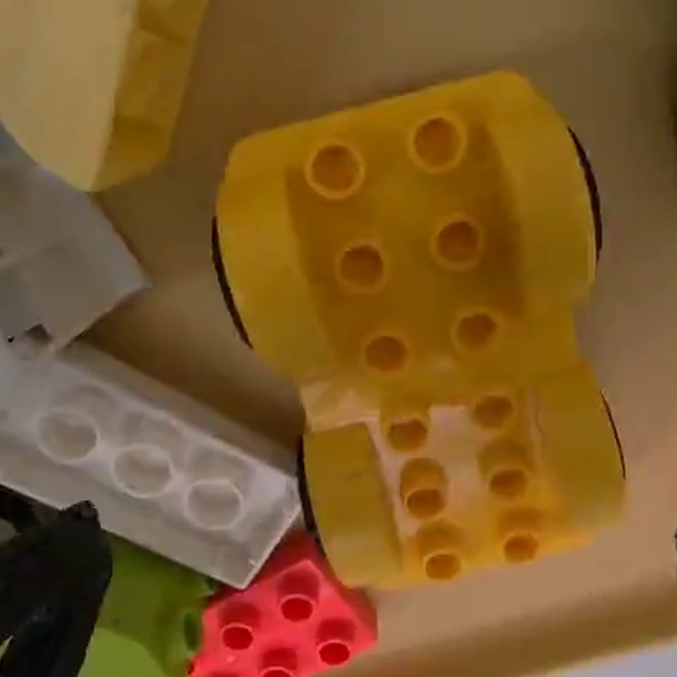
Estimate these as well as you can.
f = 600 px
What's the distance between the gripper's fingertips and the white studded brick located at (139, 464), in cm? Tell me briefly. It's 5.8cm.
